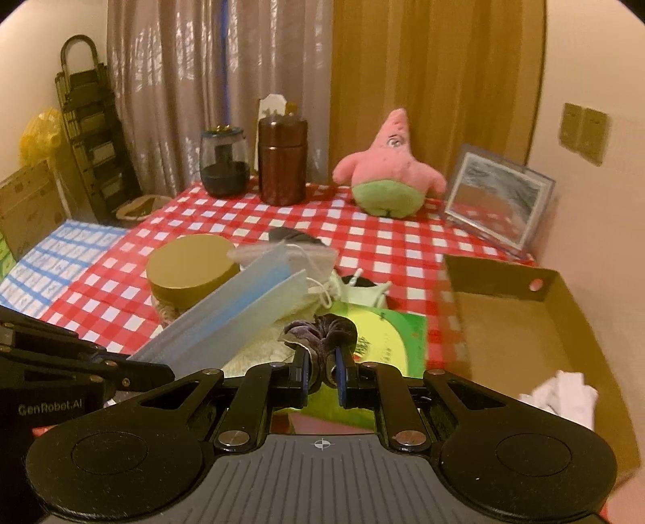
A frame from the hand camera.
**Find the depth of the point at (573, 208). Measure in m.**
0.390 m

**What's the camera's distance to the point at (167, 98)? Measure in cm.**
149.8 cm

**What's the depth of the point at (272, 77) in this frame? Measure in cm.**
132.4 cm

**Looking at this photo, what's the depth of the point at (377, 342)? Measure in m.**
0.254 m

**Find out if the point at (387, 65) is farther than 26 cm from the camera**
yes

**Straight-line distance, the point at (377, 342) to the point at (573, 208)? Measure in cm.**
46.1 cm

